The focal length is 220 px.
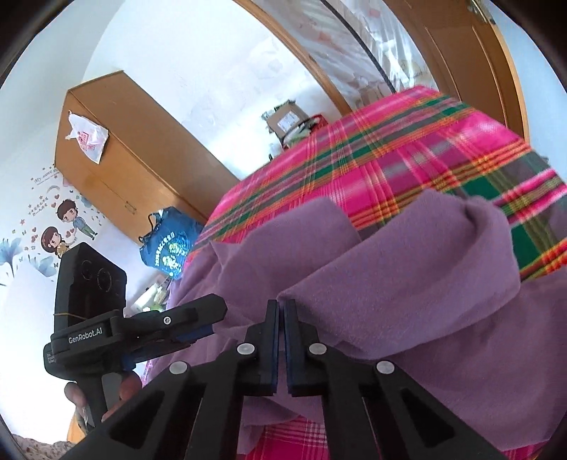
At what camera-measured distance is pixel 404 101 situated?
1.138 feet

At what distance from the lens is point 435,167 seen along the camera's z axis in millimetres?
198

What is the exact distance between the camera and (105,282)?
15.3cm

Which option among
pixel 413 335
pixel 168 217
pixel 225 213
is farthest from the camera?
pixel 168 217

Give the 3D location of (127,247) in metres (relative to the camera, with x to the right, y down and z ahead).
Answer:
(-1.300, -0.008, 1.499)

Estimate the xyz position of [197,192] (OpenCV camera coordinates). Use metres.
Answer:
(-0.532, -0.354, 1.274)

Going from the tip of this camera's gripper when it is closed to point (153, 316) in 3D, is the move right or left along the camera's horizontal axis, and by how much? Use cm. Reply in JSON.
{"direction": "left", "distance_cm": 7.8}

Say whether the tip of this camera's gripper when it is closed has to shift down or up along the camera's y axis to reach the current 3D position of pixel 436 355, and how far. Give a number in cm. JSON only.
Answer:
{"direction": "down", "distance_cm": 3.4}

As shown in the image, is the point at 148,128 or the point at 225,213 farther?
the point at 148,128

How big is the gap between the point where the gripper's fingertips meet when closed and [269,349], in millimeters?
49

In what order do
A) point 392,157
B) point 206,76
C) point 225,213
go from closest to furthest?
point 392,157 → point 225,213 → point 206,76

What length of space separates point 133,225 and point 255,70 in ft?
4.588

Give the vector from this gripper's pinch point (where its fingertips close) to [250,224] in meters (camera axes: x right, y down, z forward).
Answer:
(-0.064, -0.085, 0.306)

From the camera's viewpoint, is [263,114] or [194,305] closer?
[194,305]

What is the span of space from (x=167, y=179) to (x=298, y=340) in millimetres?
1305

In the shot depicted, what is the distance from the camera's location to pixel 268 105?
46.82 inches

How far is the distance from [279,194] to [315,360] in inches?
15.52

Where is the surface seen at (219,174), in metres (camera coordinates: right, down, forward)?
(-0.462, -0.553, 1.507)

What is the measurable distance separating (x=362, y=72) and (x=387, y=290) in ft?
5.526

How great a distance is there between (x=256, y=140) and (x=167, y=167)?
640 millimetres

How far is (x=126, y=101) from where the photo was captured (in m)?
0.923

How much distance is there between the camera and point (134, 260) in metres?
1.520

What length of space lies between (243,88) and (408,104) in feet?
3.885

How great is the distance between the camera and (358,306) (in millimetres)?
121

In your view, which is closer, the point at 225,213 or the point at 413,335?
the point at 413,335

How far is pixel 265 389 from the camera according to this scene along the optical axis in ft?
0.211

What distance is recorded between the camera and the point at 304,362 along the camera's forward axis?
0.073 meters
